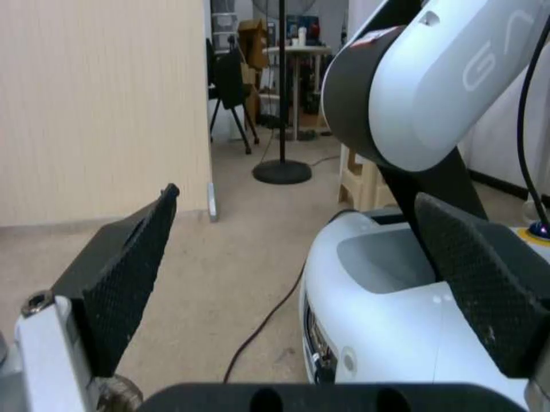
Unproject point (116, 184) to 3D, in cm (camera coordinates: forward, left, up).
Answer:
(120.5, 69.6, 6.7)

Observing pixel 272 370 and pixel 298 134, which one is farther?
pixel 298 134

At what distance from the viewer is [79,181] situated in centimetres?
117.0

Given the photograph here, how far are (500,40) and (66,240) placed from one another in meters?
1.324

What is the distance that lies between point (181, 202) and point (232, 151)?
106.8cm

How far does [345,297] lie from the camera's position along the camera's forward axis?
1.451ft

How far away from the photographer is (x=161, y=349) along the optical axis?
2.164 ft

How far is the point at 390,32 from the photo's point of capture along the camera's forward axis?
0.351 m

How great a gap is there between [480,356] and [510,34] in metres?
0.276

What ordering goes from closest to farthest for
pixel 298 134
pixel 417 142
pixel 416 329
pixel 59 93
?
pixel 417 142, pixel 416 329, pixel 59 93, pixel 298 134

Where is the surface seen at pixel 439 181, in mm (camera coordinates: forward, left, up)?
(397, -235, 25)

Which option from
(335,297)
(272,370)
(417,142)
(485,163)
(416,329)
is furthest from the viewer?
(485,163)

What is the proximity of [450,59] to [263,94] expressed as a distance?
9.911ft

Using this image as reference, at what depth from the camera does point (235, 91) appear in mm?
2053

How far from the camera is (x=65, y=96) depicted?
1.096 meters

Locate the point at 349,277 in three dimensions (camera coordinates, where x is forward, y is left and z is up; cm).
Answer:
(47.1, -12.4, -9.2)

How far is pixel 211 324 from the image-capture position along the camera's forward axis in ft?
2.381

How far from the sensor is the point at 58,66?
107.1cm

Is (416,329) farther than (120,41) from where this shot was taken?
No

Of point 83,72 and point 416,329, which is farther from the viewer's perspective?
point 83,72

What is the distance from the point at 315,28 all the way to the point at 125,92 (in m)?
3.852

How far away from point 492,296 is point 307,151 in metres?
2.295

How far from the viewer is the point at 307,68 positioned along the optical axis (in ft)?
13.617
